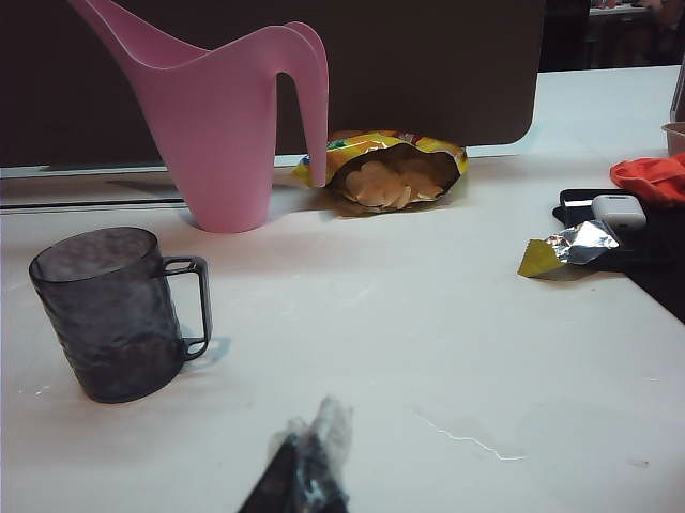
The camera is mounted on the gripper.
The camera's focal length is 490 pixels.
- the cup at (x=101, y=283) less than 600 millimeters from the end effector fingertips
Return a boolean.
- True
